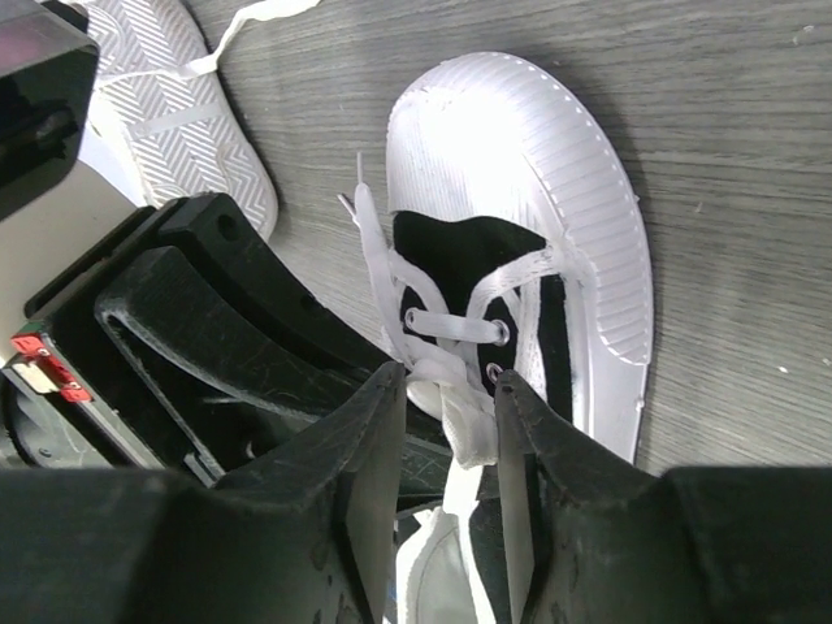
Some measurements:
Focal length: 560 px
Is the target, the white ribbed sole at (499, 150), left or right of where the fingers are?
right

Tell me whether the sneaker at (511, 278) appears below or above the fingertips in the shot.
Above

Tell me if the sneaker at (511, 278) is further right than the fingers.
Yes

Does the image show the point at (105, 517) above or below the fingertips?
Below

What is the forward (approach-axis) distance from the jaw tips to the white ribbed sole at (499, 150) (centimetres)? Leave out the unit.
5.6

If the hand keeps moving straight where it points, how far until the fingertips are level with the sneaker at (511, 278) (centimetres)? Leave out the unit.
3.3

